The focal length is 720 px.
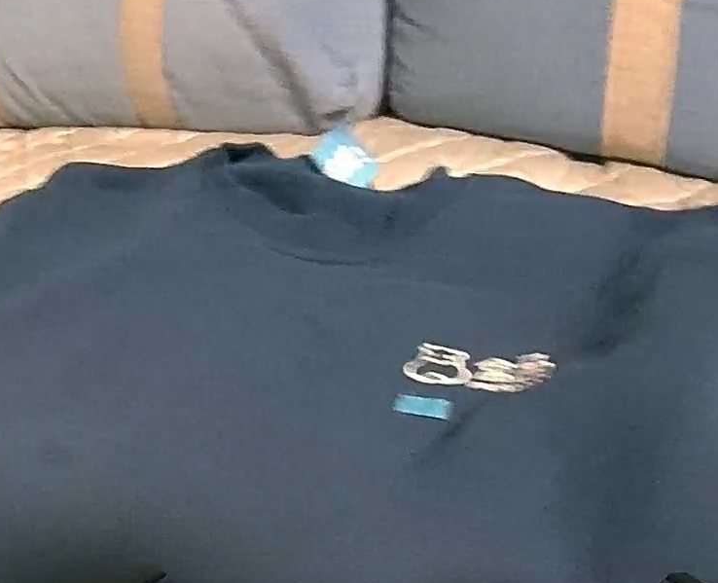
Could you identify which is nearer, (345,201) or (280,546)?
(280,546)

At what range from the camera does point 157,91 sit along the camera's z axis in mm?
570

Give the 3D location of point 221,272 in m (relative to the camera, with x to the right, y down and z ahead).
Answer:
(-0.069, -0.011, 0.365)

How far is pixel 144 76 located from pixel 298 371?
1.193 feet

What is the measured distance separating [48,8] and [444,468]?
0.528 metres

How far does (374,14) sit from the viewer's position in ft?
1.655

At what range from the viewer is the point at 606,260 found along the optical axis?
14.20 inches

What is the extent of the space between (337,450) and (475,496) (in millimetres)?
60

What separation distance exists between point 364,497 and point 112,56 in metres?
0.464

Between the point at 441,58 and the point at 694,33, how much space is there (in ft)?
0.562

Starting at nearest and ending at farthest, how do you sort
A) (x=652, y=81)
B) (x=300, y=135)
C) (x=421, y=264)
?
1. (x=421, y=264)
2. (x=652, y=81)
3. (x=300, y=135)

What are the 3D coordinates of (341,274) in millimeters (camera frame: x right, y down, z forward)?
(-9, -8, 366)

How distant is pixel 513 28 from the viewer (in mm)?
454

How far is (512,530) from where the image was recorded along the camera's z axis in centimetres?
21.8

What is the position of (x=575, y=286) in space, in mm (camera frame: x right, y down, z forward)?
(106, -4, 349)

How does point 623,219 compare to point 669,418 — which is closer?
point 669,418

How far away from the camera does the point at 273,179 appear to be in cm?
42.0

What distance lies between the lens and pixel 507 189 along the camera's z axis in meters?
0.414

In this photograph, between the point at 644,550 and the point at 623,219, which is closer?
the point at 644,550

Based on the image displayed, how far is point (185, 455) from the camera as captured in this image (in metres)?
0.269

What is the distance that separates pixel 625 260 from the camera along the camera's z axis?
0.355 metres

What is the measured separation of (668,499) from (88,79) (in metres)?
0.559

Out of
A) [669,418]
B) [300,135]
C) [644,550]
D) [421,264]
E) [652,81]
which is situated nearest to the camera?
[644,550]
